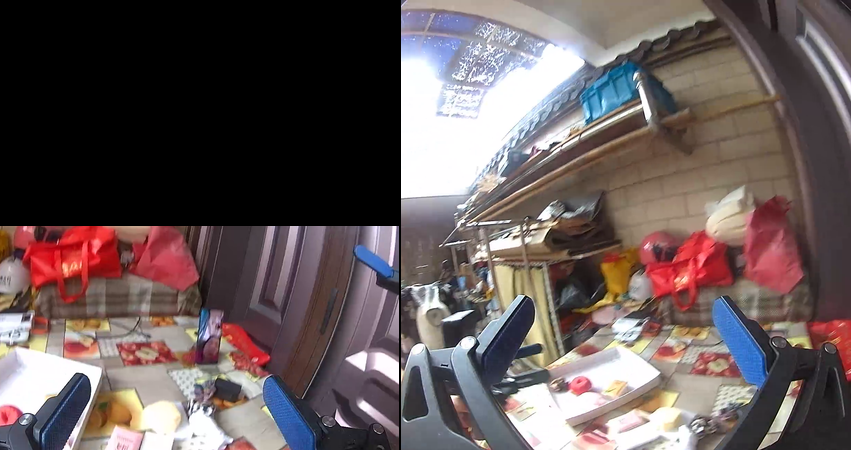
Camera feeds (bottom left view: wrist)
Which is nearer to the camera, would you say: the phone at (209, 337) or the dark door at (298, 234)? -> phone
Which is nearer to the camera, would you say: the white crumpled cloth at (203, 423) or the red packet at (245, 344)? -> white crumpled cloth
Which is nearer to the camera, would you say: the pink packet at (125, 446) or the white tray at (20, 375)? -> pink packet
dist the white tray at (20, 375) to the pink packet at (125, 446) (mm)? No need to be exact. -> 310
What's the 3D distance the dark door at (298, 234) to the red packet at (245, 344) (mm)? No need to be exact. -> 567
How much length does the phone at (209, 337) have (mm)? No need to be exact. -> 162
